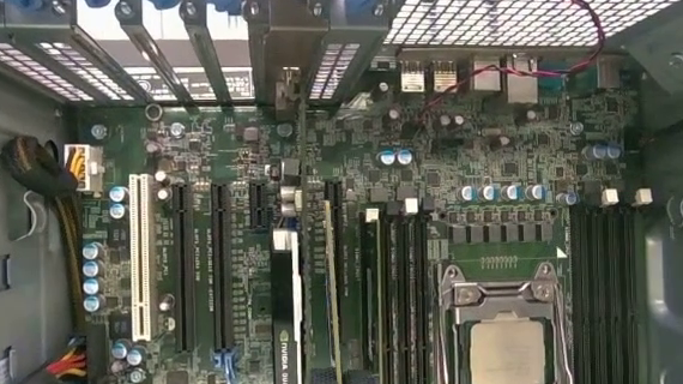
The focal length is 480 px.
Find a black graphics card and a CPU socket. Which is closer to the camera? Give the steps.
Black graphics card: pixel (284, 334), depth: about 19.3 cm
CPU socket: pixel (506, 352), depth: about 26.4 cm
Comparison: 19.3 < 26.4
Answer: black graphics card
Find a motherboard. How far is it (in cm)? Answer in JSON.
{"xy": [228, 154], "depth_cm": 26.1}
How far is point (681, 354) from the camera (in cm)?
26.1
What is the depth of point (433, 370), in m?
0.266
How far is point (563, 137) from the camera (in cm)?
27.7
